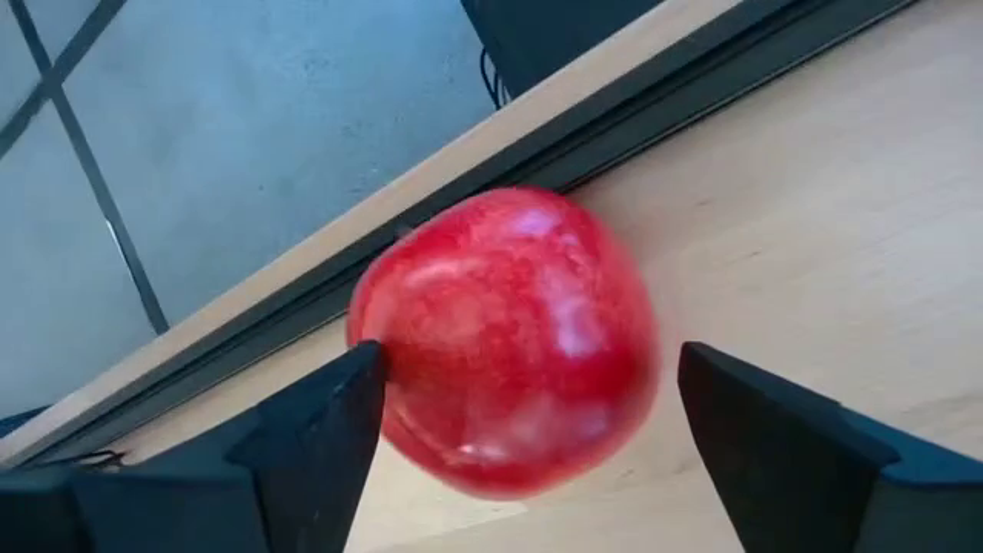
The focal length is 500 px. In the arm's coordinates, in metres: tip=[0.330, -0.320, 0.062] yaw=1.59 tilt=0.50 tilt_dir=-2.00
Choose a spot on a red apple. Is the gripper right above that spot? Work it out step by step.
Red apple: at (499, 301)
Spot straight below the gripper: (538, 361)
Offset right in the picture ≈ -0.007 m
Offset up in the picture ≈ 0.014 m
Picture right, in the arm's axes = (cos(yaw), sin(yaw)) = (cos(1.59), sin(1.59)) = (-0.019, 1.000)
Picture up, in the arm's axes = (-sin(yaw), cos(yaw)) = (-1.000, -0.019)
Move = offset right × picture right + offset up × picture up = -0.007 × (-0.019, 1.000) + 0.014 × (-1.000, -0.019) = (-0.014, -0.007) m
New position = tip + move = (0.330, -0.320) + (-0.014, -0.007) = (0.316, -0.327) m
Length of the move = √((-0.014)² + (-0.007)²) = 0.016 m
Lined up (within 0.02 m)? 0.016 < 0.02, so yes
